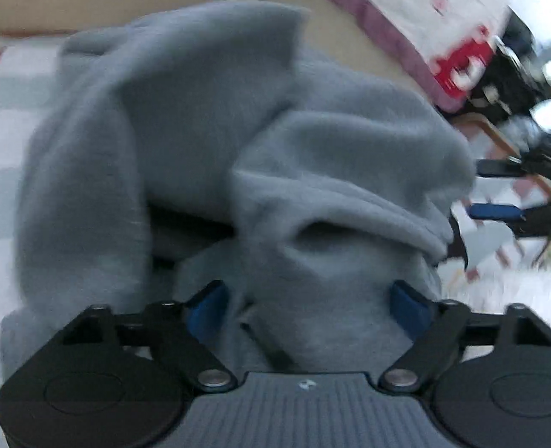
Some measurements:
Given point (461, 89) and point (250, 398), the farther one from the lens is point (461, 89).
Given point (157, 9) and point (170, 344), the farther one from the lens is point (157, 9).
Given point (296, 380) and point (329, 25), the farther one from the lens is point (329, 25).
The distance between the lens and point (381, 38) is four hundred two millimetres.
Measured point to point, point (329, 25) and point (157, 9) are two hundred thirty-two millimetres apart.
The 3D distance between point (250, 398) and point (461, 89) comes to six hundred thirty-two millimetres.
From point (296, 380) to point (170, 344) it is thirty-four millimetres.
